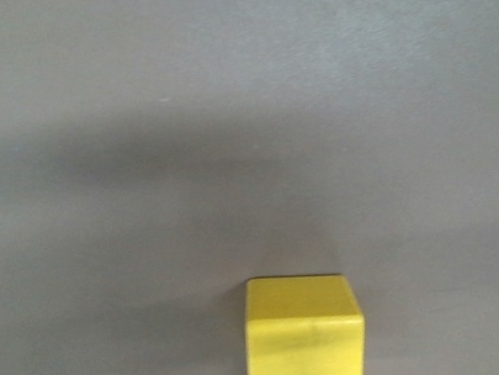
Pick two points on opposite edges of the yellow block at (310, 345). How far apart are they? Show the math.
Actual size ≈ 5.0 cm
Edge pixels: (246, 348), (363, 344)
Size in pixels = sqrt((363 - 246)^2 + (348 - 344)^2) = 117 px
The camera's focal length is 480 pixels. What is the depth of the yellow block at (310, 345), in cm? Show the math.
Depth = focal length * actual size / size in pixels = 480 * 5.0 / 117 = 20.5 cm
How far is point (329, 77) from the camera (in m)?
0.219
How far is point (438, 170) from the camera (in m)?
0.233
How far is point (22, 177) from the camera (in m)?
0.228
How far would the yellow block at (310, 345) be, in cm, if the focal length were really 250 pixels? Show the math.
Depth = focal length * actual size / size in pixels = 250 * 5.0 / 117 = 10.7 cm
